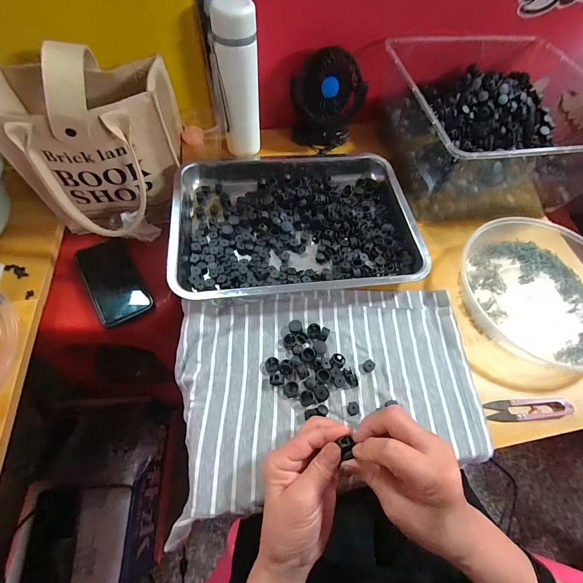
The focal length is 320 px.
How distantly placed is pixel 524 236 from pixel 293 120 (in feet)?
1.44

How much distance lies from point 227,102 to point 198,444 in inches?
18.86

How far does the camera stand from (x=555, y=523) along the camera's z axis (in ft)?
2.54

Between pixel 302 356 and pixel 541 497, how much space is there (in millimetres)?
872

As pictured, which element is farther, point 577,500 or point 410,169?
point 577,500

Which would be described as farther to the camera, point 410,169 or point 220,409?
point 410,169

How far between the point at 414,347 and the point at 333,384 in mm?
119

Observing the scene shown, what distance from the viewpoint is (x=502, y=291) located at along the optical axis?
0.45 meters

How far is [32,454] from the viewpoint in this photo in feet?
2.01

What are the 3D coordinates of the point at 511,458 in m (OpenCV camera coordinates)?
(0.583, 0.443, 0.835)

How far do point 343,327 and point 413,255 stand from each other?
14.7cm

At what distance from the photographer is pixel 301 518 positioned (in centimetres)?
26.5

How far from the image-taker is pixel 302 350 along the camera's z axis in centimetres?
39.1

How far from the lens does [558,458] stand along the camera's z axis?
84.3 cm

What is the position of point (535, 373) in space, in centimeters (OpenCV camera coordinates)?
(30.9, 10.3, 39.8)

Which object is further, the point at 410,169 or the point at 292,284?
the point at 410,169

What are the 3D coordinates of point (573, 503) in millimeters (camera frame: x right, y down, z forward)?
(713, 536, 797)

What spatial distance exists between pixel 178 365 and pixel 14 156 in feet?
1.22

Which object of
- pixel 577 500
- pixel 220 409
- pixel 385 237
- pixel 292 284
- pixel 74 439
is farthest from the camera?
pixel 577 500

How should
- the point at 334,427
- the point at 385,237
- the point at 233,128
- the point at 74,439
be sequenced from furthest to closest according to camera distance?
the point at 74,439 > the point at 233,128 > the point at 385,237 > the point at 334,427

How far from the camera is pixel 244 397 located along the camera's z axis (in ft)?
1.21

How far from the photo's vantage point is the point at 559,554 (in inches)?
29.21

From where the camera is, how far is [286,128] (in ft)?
1.86
